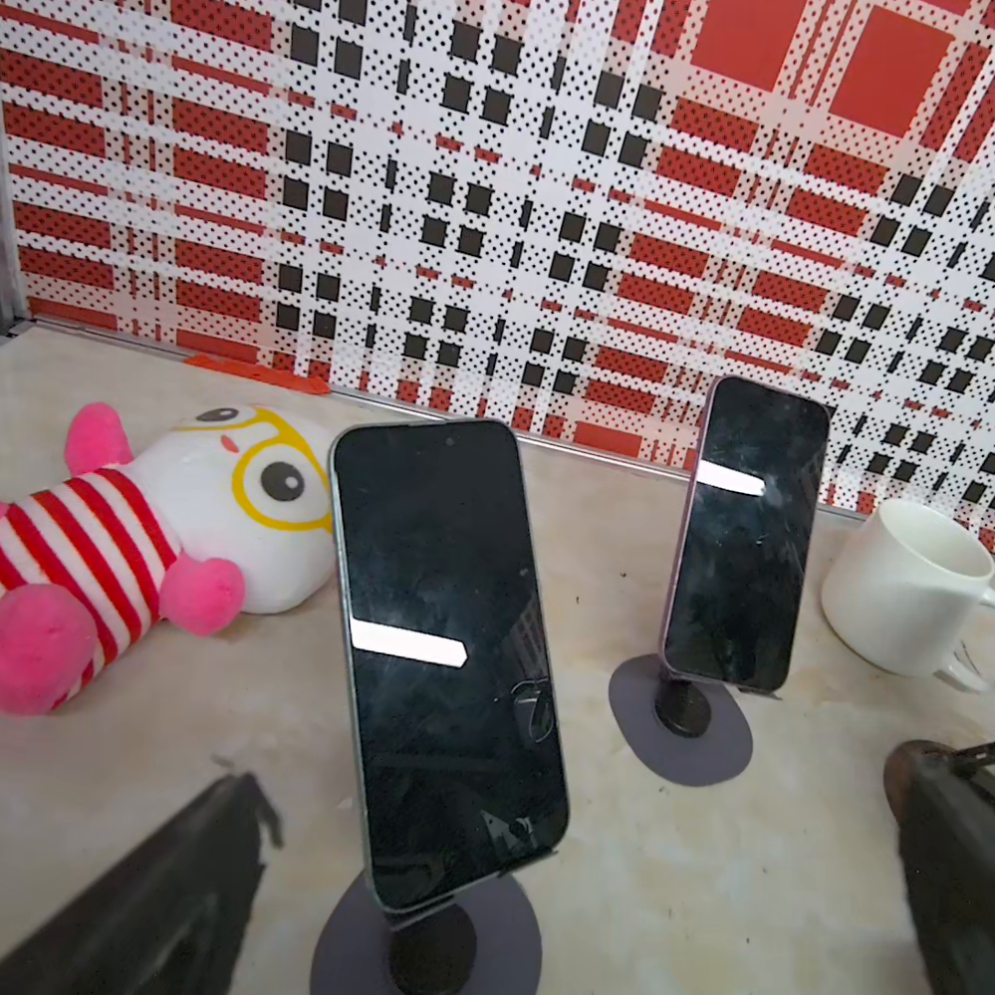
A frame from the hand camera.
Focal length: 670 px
(1) Does the white mug miss out on being the less distant of it and the phone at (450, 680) from the lens?
Solution: Yes
(2) Would a coin placed midway between the plush toy and the phone be on the left of the phone in the photo?
Solution: Yes
(3) Cutting the photo along a vertical line between the plush toy and the white mug, which half, left or right, would the white mug end up in?
Solution: Right
(4) Would the phone need a longer hook than the white mug to pull it in to the camera?
Solution: No
(5) Laying a cloth over one half of the frame, left or right, which half leaves the white mug uncovered?
Solution: Left
